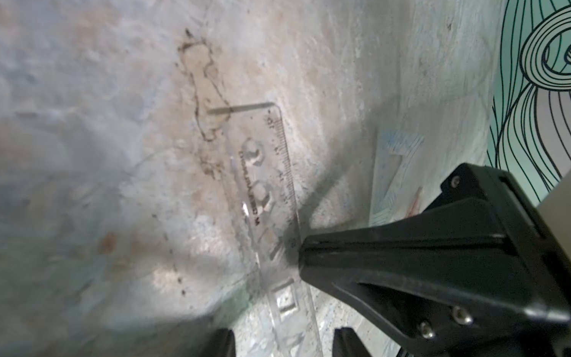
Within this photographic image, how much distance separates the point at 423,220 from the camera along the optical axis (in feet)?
0.38

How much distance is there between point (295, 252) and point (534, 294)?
0.09 meters

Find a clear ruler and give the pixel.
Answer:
[271,183]

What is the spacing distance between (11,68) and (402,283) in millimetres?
129

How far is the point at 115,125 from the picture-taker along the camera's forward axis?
64mm

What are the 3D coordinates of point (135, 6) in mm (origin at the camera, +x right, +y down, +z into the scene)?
(-37, -39, 65)

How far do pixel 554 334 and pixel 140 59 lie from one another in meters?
0.16

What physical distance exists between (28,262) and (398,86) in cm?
19.4

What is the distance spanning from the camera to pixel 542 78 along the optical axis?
1.460 ft

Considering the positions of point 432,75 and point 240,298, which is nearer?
point 240,298

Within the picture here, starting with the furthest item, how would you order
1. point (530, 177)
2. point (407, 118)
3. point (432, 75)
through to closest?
point (530, 177), point (432, 75), point (407, 118)

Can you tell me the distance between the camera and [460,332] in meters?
0.11

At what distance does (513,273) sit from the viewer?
0.307ft

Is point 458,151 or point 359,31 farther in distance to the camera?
point 458,151

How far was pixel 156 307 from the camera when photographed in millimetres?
75

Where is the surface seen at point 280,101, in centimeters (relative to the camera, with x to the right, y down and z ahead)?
(-0.2, -2.8, 10.3)

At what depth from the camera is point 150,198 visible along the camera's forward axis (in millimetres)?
72

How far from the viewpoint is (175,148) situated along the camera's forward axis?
7.5 centimetres
